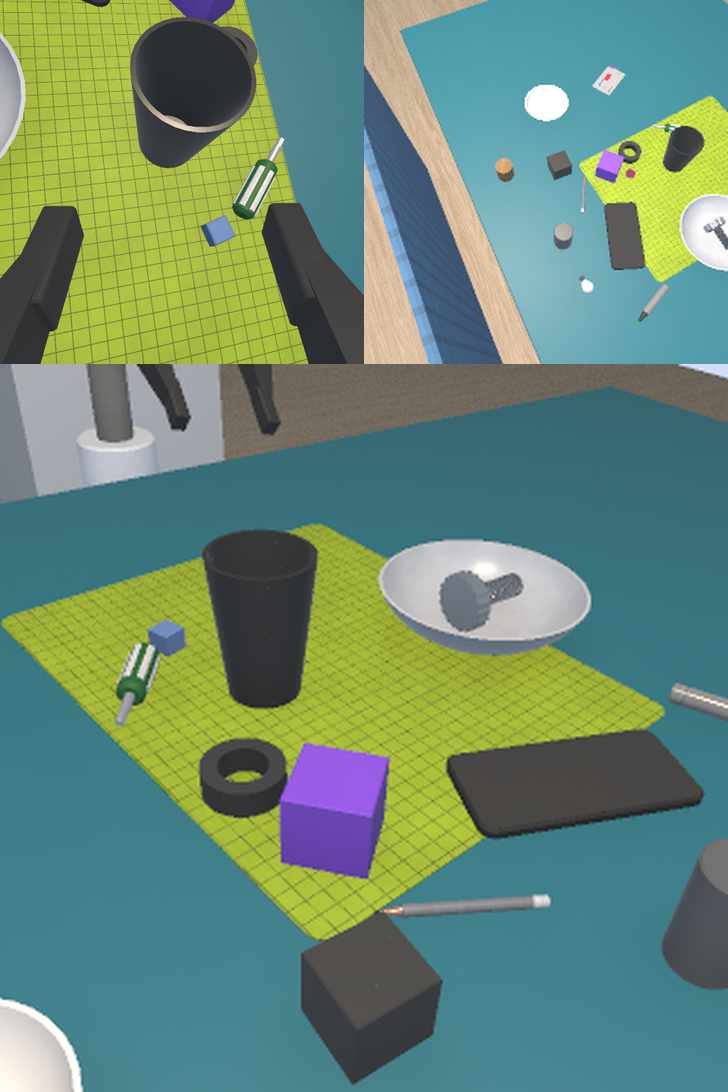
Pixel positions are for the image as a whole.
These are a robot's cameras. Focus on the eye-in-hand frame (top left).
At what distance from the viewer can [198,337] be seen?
238mm

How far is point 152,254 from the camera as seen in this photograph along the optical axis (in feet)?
0.808

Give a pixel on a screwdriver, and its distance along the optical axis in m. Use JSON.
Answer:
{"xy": [257, 185], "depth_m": 0.258}

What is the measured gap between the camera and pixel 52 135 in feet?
0.832

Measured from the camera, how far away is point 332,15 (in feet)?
1.171

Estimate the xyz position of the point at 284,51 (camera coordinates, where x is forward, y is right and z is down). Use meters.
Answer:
(0.329, 0.113, -0.144)

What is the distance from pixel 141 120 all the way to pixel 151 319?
155 millimetres

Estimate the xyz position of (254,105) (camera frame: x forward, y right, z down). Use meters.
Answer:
(0.302, 0.073, -0.077)

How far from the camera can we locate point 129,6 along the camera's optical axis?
0.988 ft

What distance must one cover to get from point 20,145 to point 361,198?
0.324 metres

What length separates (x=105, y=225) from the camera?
0.244 metres

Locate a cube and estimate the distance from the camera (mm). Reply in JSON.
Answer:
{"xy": [218, 231], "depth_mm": 242}

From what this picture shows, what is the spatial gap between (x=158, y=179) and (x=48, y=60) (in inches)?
5.82

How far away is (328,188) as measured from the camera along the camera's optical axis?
29.7cm

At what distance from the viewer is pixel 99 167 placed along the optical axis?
25.5 cm

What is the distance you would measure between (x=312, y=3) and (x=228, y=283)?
33.6cm

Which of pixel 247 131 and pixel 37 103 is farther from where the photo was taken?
pixel 247 131

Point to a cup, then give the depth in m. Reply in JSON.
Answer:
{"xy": [187, 87], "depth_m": 0.236}
